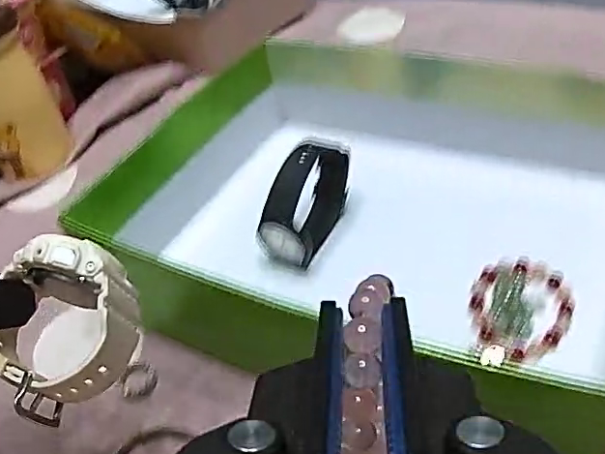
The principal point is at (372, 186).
What are the coordinates, in millimetres, of the watch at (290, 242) in a camera-centered frame with axes x right, y up, z backward?
(-41, -41, -319)
